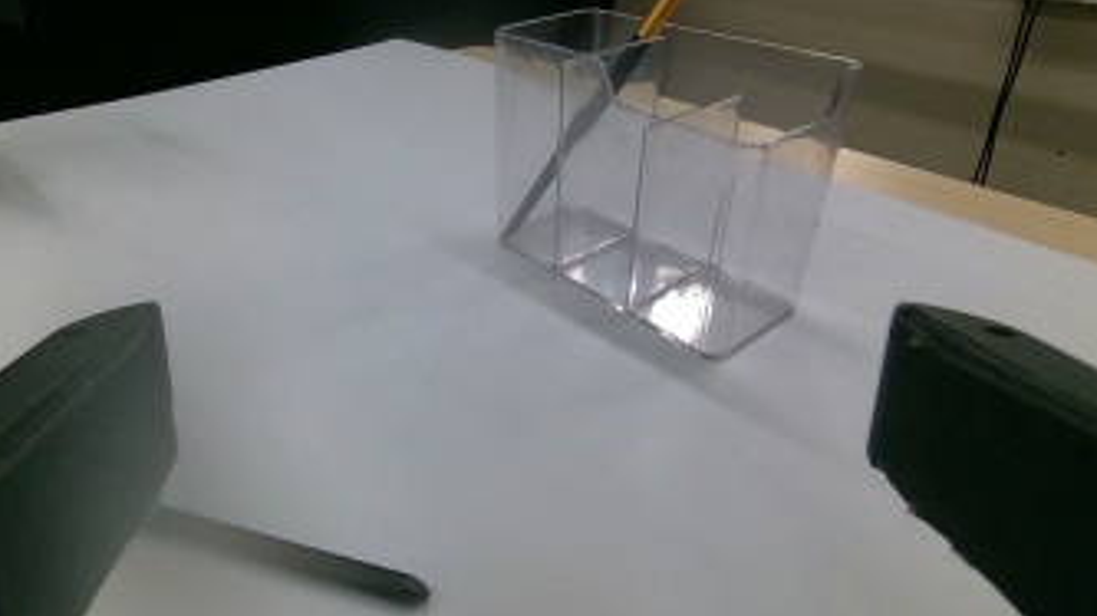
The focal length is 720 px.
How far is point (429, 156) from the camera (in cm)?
44.3
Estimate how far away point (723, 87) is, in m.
0.282
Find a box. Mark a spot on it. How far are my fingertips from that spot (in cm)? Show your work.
Where the fingertips would meet: at (510, 320), depth ≈ 11.2 cm
Box: at (676, 179), depth ≈ 24.6 cm
Forward = object depth - fingertip depth = 24.6 - 11.2 = 13.4 cm
Right of the fingertips ≈ 6.8 cm
Down from the fingertips ≈ -4.1 cm
Straight-line distance = √(forward² + right² + down²) = √(13.4² + 6.8² + (-4.1)²) = 15.6 cm
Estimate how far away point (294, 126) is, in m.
0.496
